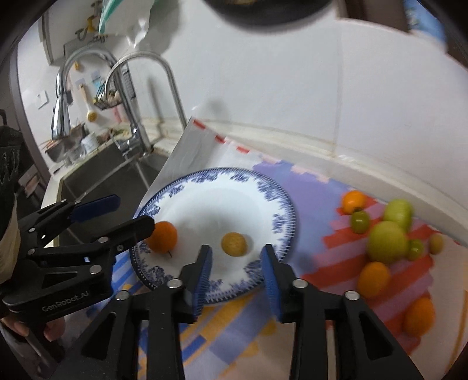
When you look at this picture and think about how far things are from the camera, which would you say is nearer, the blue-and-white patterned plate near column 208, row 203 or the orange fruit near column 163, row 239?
orange fruit

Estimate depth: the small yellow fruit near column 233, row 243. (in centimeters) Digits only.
18.4

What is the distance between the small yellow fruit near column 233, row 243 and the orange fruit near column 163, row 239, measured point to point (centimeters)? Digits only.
7.9

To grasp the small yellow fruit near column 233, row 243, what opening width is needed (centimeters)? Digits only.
2.7

